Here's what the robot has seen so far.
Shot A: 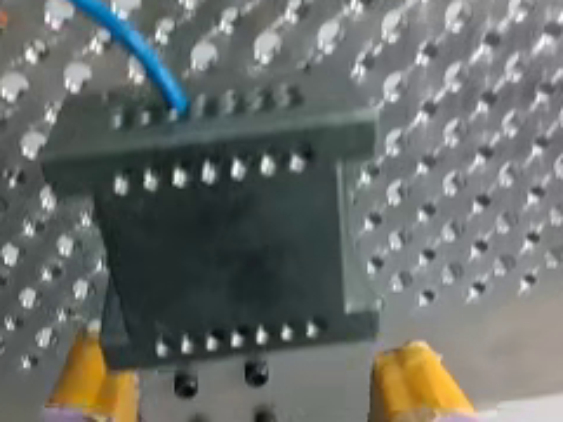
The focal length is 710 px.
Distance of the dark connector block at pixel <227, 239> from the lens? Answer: 12.4 centimeters
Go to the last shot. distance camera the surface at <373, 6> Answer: 22.4 centimeters
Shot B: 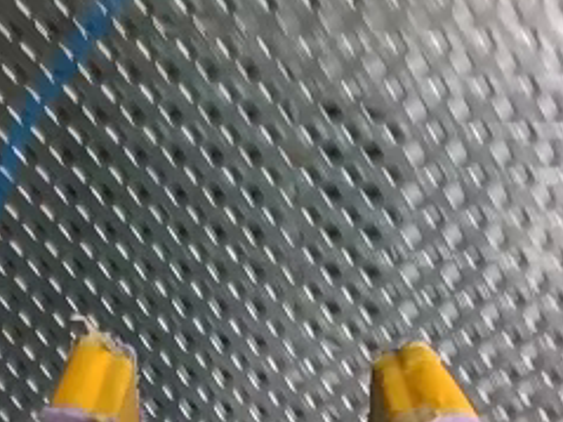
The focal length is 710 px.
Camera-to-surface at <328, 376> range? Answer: 37.8 centimeters
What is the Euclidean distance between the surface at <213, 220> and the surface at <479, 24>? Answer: 15.7 centimeters
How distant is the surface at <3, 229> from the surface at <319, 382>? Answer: 19.1 centimeters
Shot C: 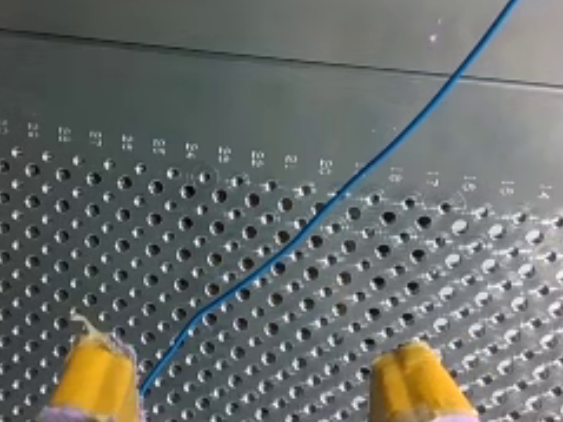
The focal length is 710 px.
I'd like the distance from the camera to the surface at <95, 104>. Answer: 42.2 centimeters
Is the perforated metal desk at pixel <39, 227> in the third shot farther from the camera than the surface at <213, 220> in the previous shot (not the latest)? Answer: Yes
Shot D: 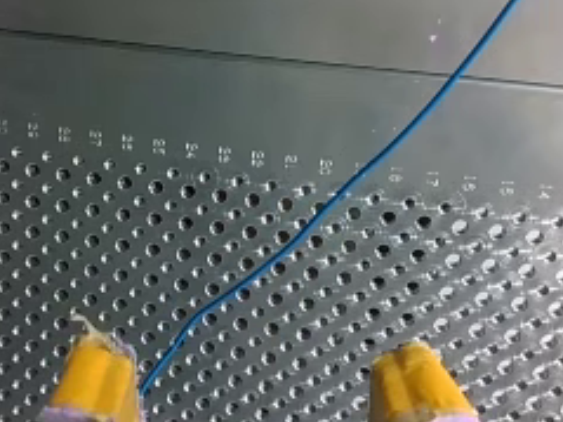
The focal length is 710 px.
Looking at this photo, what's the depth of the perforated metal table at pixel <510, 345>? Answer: 41.8 centimeters
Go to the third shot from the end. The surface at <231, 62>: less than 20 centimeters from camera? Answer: No
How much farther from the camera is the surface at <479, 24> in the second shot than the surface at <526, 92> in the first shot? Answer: 9.0 centimeters
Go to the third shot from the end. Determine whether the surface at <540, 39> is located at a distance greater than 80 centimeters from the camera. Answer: No
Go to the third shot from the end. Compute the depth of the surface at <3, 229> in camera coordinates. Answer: 38.2 centimeters
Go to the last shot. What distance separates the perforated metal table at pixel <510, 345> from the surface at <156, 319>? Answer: 21.5 centimeters
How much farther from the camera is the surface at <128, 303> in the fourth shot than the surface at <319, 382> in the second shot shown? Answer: 6.8 centimeters
